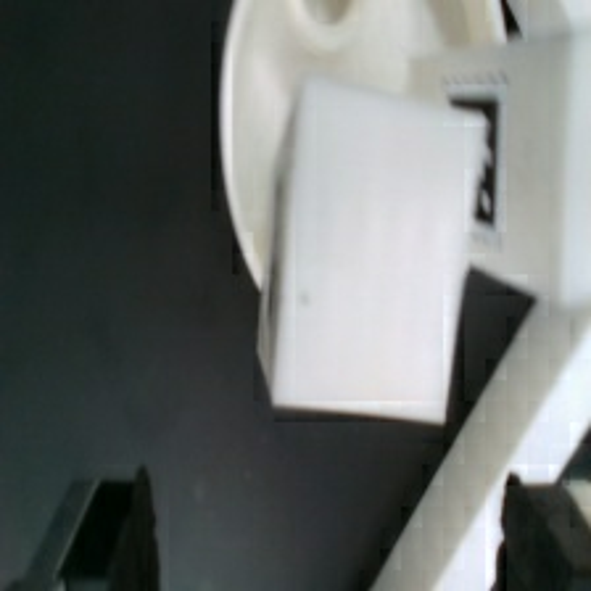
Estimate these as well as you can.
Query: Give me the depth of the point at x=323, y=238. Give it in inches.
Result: The camera is 3.0 inches from the point at x=323, y=238.
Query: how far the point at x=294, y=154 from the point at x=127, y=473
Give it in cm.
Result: That's roughly 15.4 centimetres.
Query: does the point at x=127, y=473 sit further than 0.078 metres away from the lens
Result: Yes.
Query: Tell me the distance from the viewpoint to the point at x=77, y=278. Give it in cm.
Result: Looks like 17.8 centimetres.
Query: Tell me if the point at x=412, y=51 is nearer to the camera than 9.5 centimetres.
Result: No.
